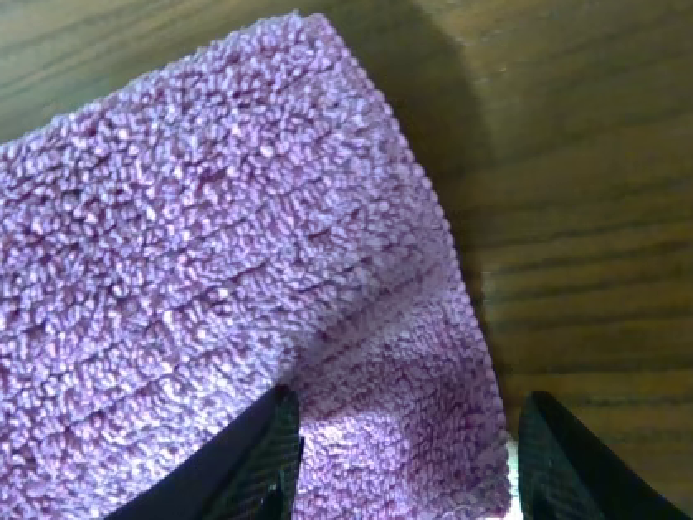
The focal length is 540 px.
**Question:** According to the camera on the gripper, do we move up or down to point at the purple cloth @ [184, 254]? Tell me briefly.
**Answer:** Up in the wrist-cam view.

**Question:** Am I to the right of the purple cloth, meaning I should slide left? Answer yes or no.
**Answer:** yes

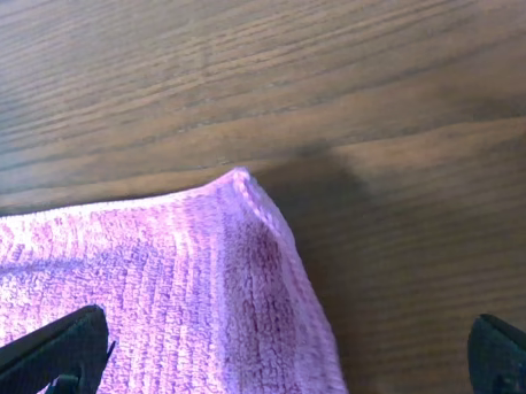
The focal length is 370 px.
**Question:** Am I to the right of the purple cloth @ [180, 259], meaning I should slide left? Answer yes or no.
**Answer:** yes

